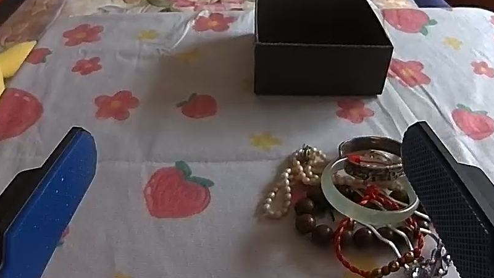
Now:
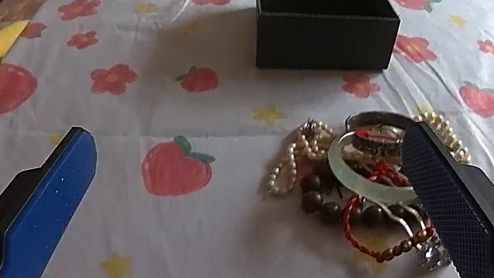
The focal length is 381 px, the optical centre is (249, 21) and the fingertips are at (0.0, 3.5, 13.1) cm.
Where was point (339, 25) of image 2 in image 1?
[337, 57]
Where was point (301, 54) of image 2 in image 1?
[298, 83]
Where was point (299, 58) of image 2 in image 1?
[296, 87]
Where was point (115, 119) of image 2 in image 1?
[118, 145]
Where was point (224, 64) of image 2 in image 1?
[223, 91]
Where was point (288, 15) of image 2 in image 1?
[284, 44]
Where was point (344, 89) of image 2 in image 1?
[338, 115]
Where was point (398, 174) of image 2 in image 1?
[389, 197]
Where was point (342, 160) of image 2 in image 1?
[334, 185]
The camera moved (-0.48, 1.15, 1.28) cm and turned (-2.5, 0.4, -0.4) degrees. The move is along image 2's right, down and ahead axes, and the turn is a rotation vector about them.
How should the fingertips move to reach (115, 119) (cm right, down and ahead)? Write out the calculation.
Same point in image 1: (118, 145)
Lens distortion: too large to triangulate
Estimated depth ≈ 28.1 cm
Right of the camera ≈ -10.6 cm
Down from the camera ≈ 7.8 cm
Offset = (right, down, depth) − fingertips = (-10.6, 7.8, 28.1) − (0.0, 3.5, 13.1) = (-10.6, 4.3, 15.0) cm
Between the fingers? no
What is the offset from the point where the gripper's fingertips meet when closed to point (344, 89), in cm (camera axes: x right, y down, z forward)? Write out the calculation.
Same point in image 1: (338, 115)
Lens distortion: too large to triangulate
Estimated depth ≈ 32.4 cm
Right of the camera ≈ 8.3 cm
Down from the camera ≈ 6.0 cm
Offset = (right, down, depth) − fingertips = (8.3, 6.0, 32.4) − (0.0, 3.5, 13.1) = (8.3, 2.5, 19.3) cm
Between the fingers? no
